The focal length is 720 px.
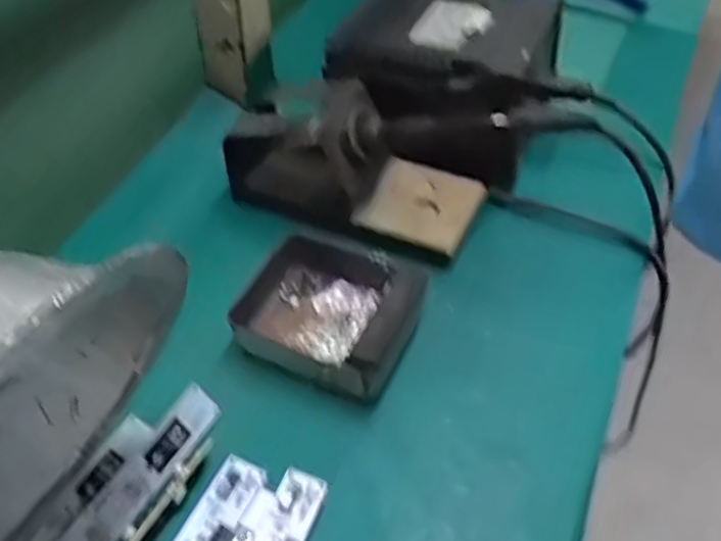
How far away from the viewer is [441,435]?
374 millimetres

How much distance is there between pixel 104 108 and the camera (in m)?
0.60

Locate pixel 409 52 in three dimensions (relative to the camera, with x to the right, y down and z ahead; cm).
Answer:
(3.3, -14.9, 49.2)

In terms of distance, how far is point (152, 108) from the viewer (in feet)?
1.94

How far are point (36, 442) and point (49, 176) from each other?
373 mm

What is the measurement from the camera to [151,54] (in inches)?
21.94

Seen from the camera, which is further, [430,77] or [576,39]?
[576,39]

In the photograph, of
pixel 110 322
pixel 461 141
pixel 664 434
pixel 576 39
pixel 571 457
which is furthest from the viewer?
pixel 664 434

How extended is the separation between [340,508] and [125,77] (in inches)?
15.55

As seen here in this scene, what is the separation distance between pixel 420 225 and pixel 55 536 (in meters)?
0.27

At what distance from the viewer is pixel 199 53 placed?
0.54 metres

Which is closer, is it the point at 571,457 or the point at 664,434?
the point at 571,457

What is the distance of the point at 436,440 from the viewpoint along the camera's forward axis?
0.37 metres

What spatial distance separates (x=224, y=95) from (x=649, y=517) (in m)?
0.91

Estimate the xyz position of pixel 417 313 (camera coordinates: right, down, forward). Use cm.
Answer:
(3.3, 2.5, 41.8)

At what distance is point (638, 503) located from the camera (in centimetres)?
108.5

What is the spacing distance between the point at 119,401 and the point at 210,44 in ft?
0.97

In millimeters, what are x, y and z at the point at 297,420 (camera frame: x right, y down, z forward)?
(-34, 81, 390)

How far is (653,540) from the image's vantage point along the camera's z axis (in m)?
1.10

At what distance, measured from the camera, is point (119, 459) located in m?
0.36

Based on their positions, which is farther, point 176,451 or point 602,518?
point 602,518

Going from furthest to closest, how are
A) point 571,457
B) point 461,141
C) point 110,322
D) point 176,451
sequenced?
point 461,141
point 571,457
point 176,451
point 110,322

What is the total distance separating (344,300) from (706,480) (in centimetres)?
86.7
